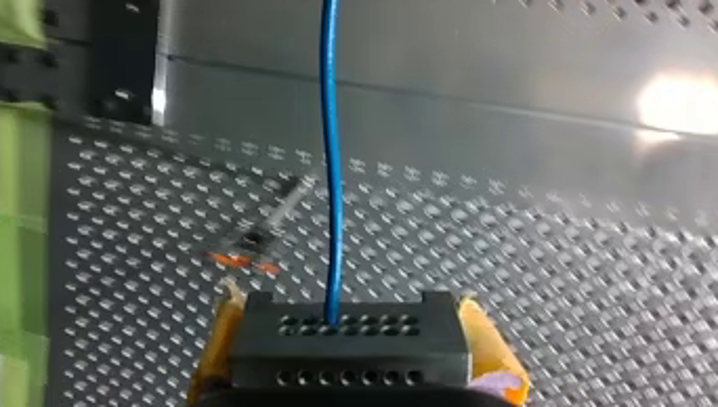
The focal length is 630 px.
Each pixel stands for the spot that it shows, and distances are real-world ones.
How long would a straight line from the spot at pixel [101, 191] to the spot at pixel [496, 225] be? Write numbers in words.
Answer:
twelve inches
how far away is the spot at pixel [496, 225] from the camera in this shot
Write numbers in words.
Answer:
eighteen inches
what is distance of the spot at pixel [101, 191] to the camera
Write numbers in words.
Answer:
nineteen inches
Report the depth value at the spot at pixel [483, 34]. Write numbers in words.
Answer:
seventeen inches
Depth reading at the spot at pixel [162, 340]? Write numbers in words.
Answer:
twenty inches
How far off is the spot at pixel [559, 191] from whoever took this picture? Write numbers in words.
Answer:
eighteen inches
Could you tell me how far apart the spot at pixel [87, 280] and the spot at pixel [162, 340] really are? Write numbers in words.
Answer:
three inches
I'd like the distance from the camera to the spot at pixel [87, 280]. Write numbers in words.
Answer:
twenty inches
